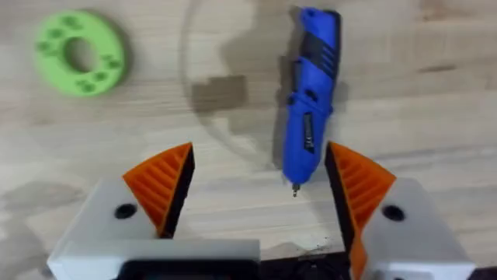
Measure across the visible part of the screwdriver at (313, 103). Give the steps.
Actual size ≈ 5.0 cm
Opposite edges: (287, 99), (331, 106)
Size in the image = sqrt((331 - 287)^2 + (106 - 99)^2) = 45 px
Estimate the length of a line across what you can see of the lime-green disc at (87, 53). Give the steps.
Actual size ≈ 9.1 cm
Opposite edges: (36, 53), (123, 53)
Size in the image = 123 - 36 = 87 px
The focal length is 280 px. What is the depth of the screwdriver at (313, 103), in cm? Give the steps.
Depth = focal length * actual size / size in the image = 280 * 5.0 / 45 = 31.1 cm
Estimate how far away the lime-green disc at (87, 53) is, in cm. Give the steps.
Depth = focal length * actual size / size in the image = 280 * 9.1 / 87 = 29.3 cm
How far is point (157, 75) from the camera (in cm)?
33.3
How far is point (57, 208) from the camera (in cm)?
38.2
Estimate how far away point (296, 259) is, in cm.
43.6
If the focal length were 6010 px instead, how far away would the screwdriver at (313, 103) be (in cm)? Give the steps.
Depth = focal length * actual size / size in the image = 6010 * 5.0 / 45 = 667.8 cm
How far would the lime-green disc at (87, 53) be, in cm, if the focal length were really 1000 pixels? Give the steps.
Depth = focal length * actual size / size in the image = 1000 * 9.1 / 87 = 104.6 cm
